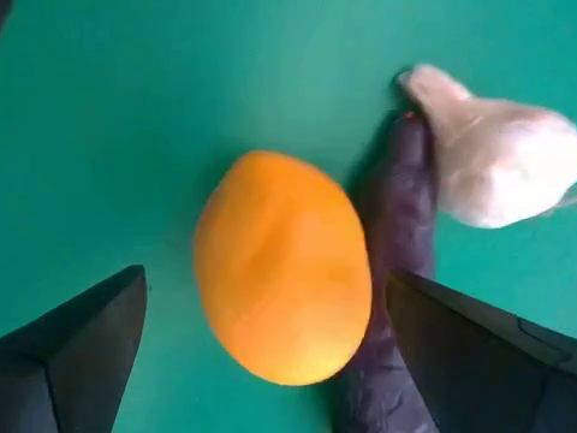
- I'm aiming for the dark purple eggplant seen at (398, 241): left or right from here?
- right
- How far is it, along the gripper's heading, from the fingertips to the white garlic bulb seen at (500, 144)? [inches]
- 1.0 in
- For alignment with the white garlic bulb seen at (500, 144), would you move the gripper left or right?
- right
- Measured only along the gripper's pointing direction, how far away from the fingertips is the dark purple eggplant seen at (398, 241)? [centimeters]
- 3.3 cm
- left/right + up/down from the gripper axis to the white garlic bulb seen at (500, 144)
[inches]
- right 2.9 in and up 1.4 in
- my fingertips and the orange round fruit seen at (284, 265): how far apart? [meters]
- 0.008 m
